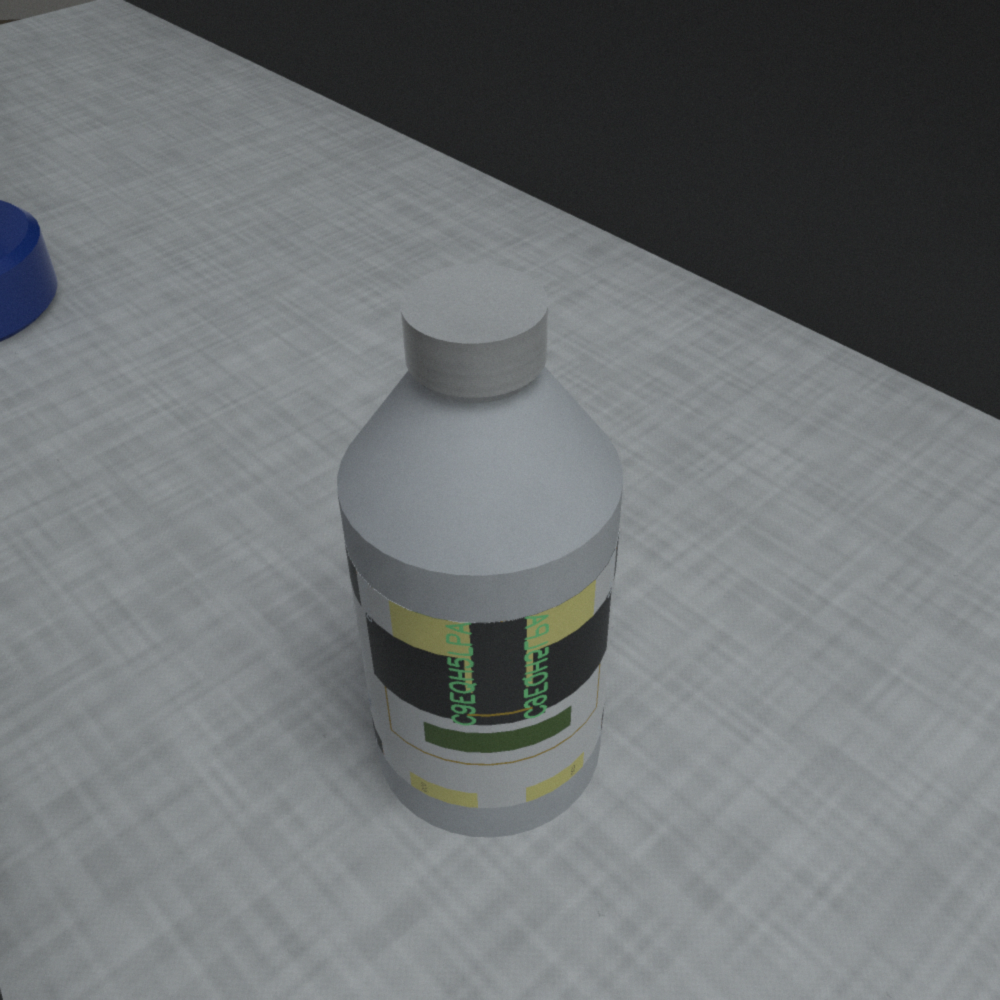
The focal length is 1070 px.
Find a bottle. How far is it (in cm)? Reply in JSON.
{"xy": [482, 561], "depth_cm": 22.3}
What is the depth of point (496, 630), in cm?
23.5
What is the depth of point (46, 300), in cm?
48.8
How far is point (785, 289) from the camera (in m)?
0.475
